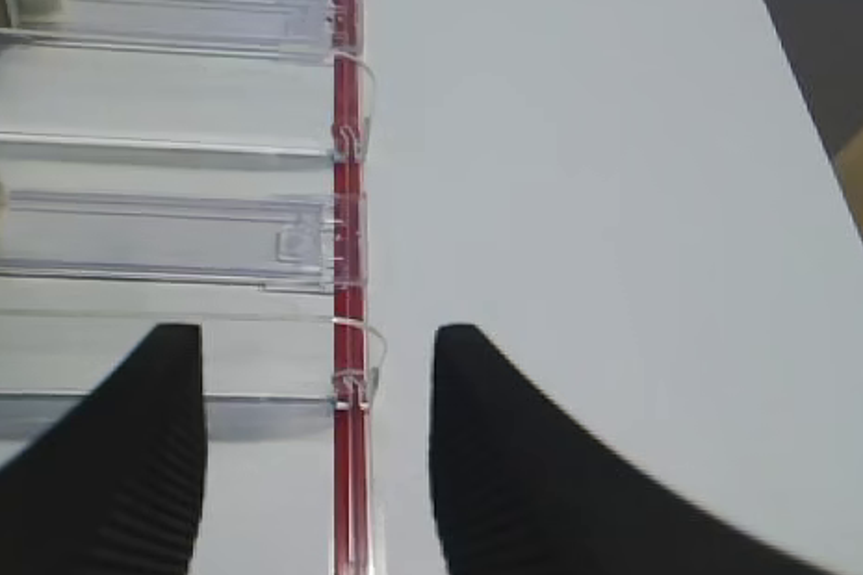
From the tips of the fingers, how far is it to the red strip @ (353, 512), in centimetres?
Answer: It's 17.2 cm.
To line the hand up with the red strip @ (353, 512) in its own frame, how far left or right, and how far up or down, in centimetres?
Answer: Shift 1.0 cm to the right and 12.7 cm down.
